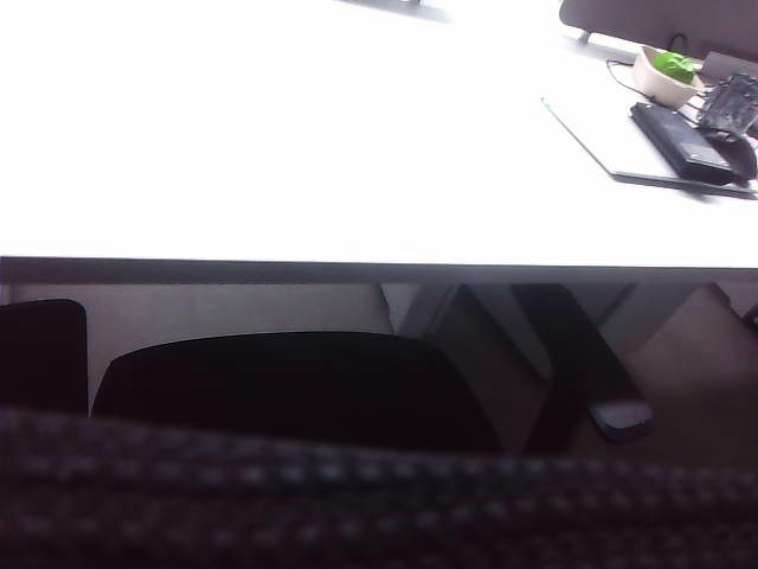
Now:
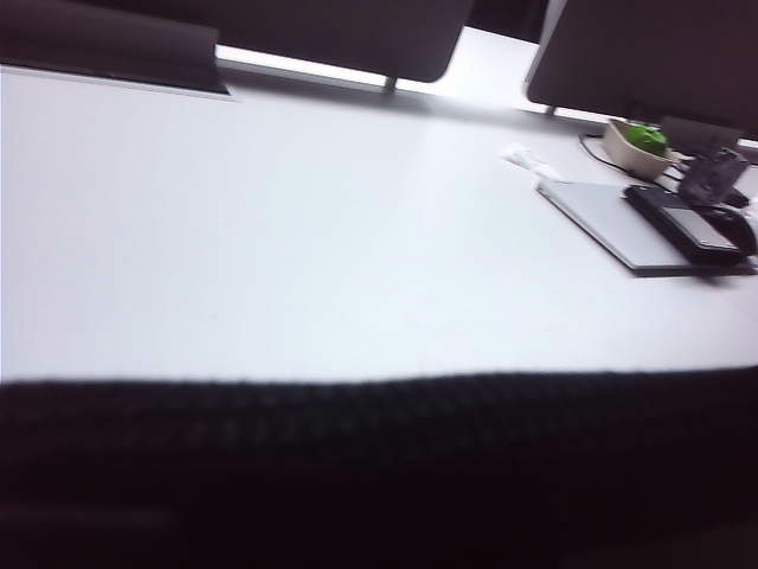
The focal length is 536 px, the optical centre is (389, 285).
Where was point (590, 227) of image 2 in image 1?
[583, 135]
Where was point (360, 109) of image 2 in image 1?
[382, 16]
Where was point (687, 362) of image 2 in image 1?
[637, 250]
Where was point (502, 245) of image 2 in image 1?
[486, 140]
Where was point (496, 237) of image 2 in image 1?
[483, 133]
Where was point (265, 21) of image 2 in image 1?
out of view
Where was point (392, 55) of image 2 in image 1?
out of view
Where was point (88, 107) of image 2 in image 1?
out of view
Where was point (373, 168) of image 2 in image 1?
[379, 65]
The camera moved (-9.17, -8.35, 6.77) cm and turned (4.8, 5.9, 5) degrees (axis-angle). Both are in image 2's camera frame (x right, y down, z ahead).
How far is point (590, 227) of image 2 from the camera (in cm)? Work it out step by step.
Same point in image 1: (583, 135)
Lens distortion: small
Without the rotation = (583, 135) rotated by (-4.8, -5.9, -5) degrees = (508, 173)
Disparity in x = 508 - 590 = -82 px
Pixels from centre = 508 - 389 = 119 px
Depth = (focal length * move right - pixels from centre * move ahead) / disparity = (536 * (-9.17) - 119 * 6.77) / (-82) = (-4915.12 - 805.63) / (-82) = -5720.75 / (-82) = 69.8 cm
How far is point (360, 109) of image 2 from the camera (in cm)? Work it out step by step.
Same point in image 1: (382, 16)
Lens distortion: small
Without the rotation = (382, 16) rotated by (-4.8, -5.9, -5) degrees = (307, 72)
Disparity in x = 307 - 360 = -53 px
Pixels from centre = 307 - 389 = -82 px
Depth = (focal length * move right - pixels from centre * move ahead) / disparity = (536 * (-9.17) - (-82) * 6.77) / (-53) = (-4915.12 - (-555.14)) / (-53) = -4359.98 / (-53) = 82.3 cm
